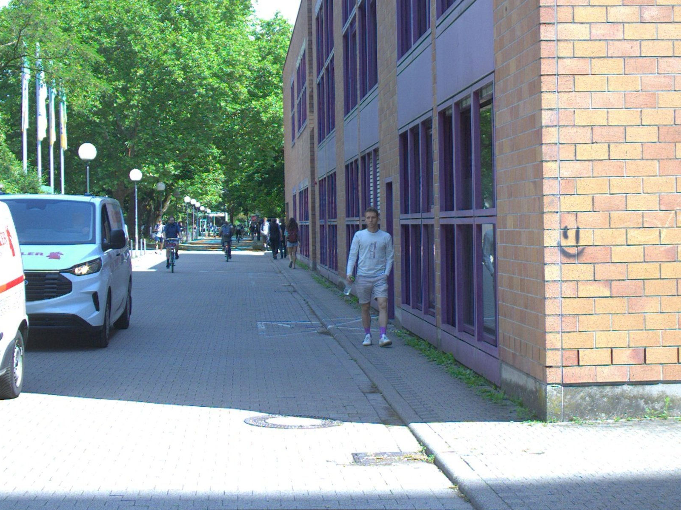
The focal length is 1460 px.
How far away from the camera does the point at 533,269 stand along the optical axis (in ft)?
38.0

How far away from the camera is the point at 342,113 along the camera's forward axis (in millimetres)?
37820

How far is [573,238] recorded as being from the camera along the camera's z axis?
35.2 ft

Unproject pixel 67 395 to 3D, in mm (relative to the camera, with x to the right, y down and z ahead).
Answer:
(-2526, 1289, 13481)

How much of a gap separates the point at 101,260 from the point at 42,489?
9.28 meters

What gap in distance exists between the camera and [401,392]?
45.2ft

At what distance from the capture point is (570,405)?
10775mm

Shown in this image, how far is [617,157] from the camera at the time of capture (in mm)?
10730

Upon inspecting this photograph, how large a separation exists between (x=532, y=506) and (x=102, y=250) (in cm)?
1082

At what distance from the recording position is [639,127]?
10.7m

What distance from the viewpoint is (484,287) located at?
51.6ft

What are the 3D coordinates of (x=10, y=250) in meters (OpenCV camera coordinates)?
(-2.77, -0.04, 12.16)

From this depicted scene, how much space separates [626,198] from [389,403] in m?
3.46

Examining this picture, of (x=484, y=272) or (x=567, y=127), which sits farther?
(x=484, y=272)

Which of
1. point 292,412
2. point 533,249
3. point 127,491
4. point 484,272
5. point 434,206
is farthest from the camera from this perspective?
point 434,206

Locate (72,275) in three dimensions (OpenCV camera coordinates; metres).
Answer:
(-3.20, 0.24, 17.42)

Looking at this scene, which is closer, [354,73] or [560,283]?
[560,283]

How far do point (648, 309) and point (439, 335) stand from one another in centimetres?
696

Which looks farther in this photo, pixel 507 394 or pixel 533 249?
pixel 507 394

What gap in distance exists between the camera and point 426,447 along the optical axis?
34.8 feet

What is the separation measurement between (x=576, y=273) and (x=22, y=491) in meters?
4.40

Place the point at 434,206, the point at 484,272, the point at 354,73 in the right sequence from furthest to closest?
the point at 354,73
the point at 434,206
the point at 484,272

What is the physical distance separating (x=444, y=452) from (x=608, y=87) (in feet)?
9.65
